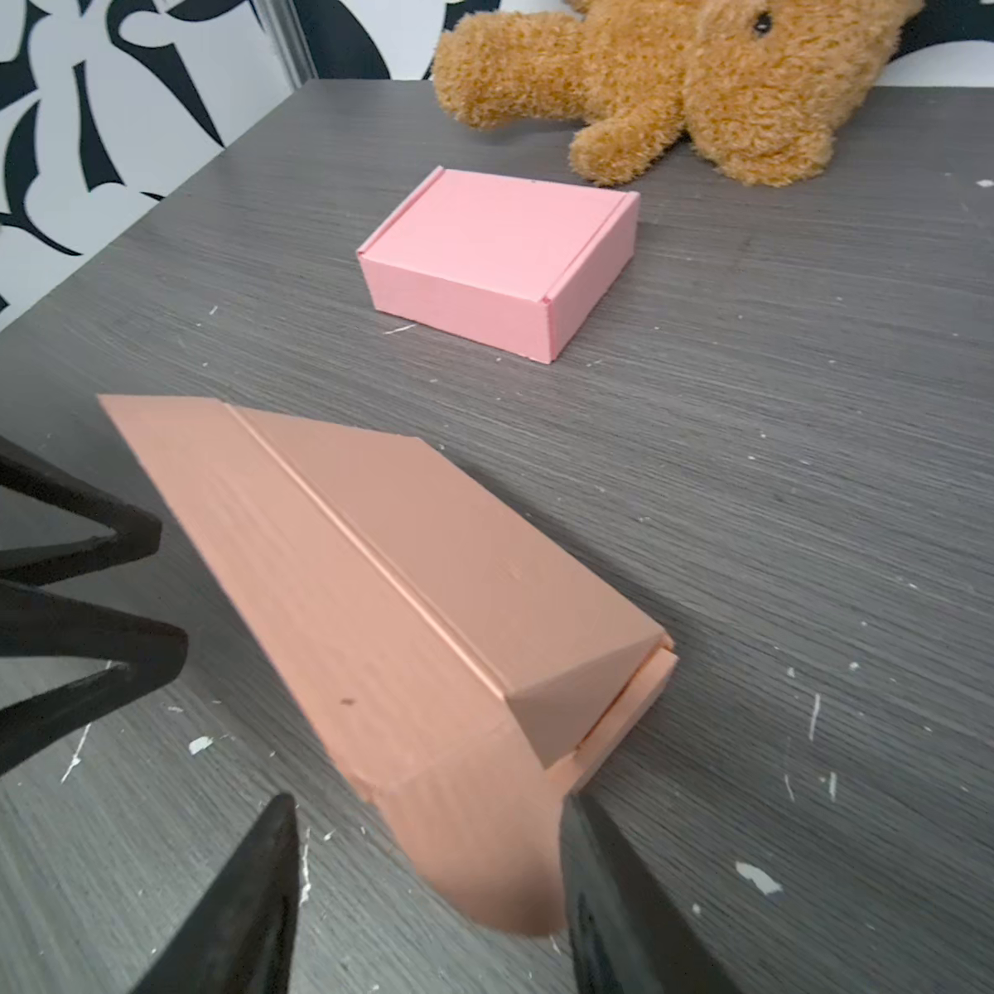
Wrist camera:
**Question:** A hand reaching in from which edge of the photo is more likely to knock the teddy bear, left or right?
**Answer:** right

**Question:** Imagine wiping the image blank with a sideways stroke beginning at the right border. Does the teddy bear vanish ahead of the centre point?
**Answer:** yes

